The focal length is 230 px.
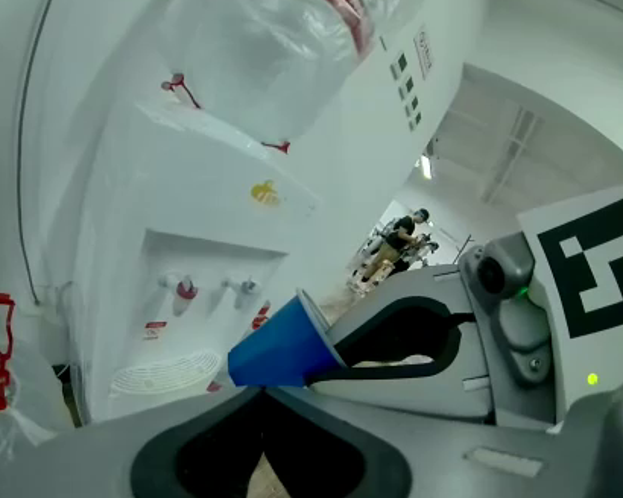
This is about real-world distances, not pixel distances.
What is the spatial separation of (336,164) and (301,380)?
2.633 ft

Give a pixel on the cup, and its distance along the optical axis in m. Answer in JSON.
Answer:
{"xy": [277, 343], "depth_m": 0.138}

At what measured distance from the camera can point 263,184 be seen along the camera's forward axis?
0.819 ft

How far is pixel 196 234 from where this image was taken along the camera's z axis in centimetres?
21.6

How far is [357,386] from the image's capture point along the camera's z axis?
0.366ft

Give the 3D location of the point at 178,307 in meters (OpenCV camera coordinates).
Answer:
(-0.155, 0.068, 0.234)

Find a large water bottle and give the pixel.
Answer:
[307,0]

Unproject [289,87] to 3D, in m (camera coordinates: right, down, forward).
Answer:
(-0.020, -0.216, 0.280)

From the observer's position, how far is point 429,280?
0.140m

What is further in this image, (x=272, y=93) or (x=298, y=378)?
(x=272, y=93)

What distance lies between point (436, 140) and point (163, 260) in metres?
5.407

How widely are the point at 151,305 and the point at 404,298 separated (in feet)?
0.981

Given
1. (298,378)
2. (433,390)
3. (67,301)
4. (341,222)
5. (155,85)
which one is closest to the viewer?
(433,390)

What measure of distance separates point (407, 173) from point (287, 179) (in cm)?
136.7

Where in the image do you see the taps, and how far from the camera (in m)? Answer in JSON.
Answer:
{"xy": [189, 292], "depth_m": 0.231}

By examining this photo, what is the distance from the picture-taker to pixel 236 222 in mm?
250

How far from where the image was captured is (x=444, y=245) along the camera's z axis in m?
5.026

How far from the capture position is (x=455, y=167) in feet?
15.615

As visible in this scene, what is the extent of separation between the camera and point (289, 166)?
65.6 cm

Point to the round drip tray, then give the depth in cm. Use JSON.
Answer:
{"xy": [166, 377], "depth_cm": 31.1}

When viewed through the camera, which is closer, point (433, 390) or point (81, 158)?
point (433, 390)
